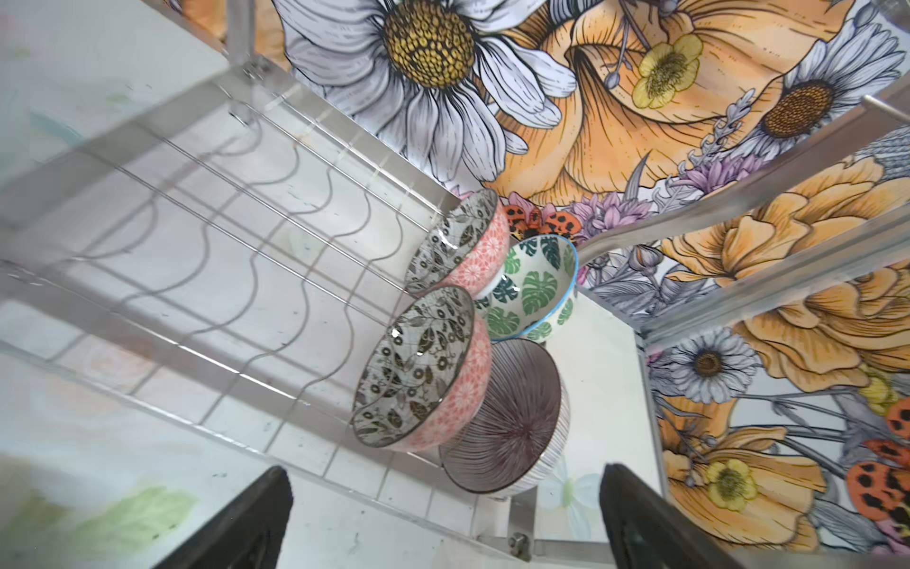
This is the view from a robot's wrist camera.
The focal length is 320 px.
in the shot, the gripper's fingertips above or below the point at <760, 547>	above
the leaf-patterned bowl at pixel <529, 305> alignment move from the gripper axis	right: 9.5 centimetres, down: 7.4 centimetres
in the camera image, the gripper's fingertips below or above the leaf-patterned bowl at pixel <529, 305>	below
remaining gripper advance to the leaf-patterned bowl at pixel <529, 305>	24.7 centimetres
